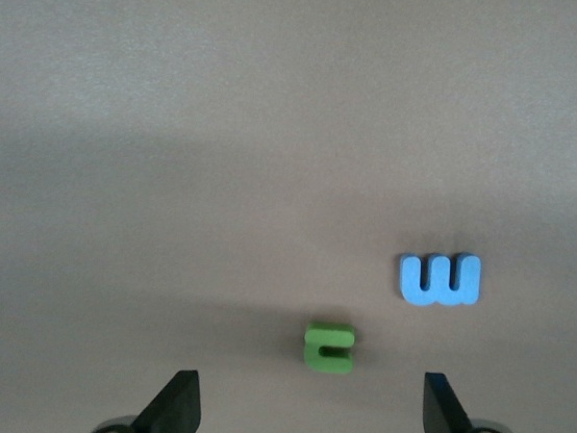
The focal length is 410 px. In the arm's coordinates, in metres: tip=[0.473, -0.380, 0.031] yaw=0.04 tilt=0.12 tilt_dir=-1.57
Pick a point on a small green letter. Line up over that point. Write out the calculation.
Small green letter: at (329, 347)
Spot straight below the gripper: (315, 357)
Error right in the picture ~ 0.006 m
Error up in the picture ~ 0.003 m
Picture right, in the arm's axes = (cos(yaw), sin(yaw)) = (cos(0.04), sin(0.04)) = (0.999, 0.040)
Picture up, in the arm's axes = (-sin(yaw), cos(yaw)) = (-0.040, 0.999)
Move = error right * picture right + error up * picture up = 0.006 * (0.999, 0.040) + 0.003 * (-0.040, 0.999) = (0.006, 0.003) m
Goal = tip + move = (0.473, -0.380) + (0.006, 0.003) = (0.479, -0.377) m
Length of the move = sqrt(0.006**2 + 0.003**2) = 0.007 m
Lined up before the move (within 0.02 m)? 0.007 < 0.02, so yes
